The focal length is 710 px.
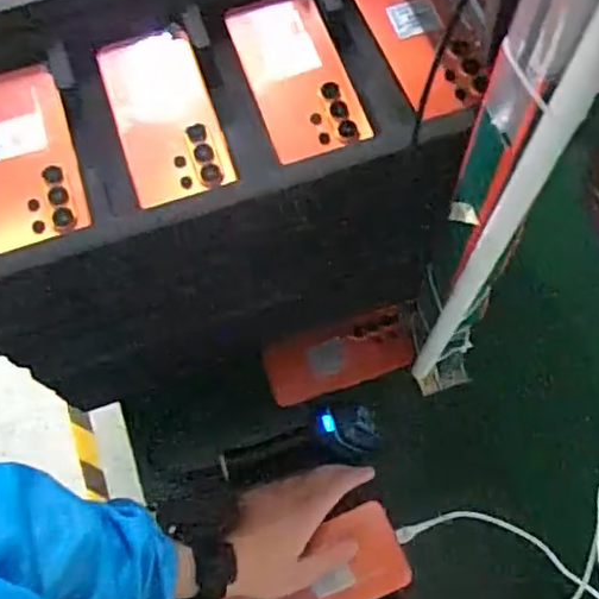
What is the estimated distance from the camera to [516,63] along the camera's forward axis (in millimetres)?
425

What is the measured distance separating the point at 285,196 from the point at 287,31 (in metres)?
0.17

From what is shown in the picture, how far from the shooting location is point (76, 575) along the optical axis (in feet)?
1.63

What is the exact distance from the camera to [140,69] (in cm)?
62.2

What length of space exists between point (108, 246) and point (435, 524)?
0.39 m

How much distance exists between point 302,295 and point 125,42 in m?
0.27

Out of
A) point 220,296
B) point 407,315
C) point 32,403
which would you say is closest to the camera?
point 220,296

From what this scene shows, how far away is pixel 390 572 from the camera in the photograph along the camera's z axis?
630 millimetres

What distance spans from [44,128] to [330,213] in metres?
0.24

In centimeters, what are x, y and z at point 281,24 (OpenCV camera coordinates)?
(-1.6, -24.2, 63.4)

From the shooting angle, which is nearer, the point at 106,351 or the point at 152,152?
the point at 152,152

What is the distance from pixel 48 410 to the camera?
1583 mm

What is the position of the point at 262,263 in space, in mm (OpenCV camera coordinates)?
(-32, -31, 621)

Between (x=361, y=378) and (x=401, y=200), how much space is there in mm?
315

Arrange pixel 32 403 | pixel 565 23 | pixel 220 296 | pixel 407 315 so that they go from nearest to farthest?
pixel 565 23 < pixel 220 296 < pixel 407 315 < pixel 32 403

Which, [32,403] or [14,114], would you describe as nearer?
[14,114]

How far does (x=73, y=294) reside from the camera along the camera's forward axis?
1.901 feet

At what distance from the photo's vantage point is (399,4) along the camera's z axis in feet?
2.13

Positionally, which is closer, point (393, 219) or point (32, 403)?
point (393, 219)

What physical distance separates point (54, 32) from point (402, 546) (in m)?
0.54

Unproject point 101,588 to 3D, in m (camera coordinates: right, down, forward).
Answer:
(-0.141, 0.207, 0.507)

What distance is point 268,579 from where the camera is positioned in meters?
0.61

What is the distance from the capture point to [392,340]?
853 millimetres
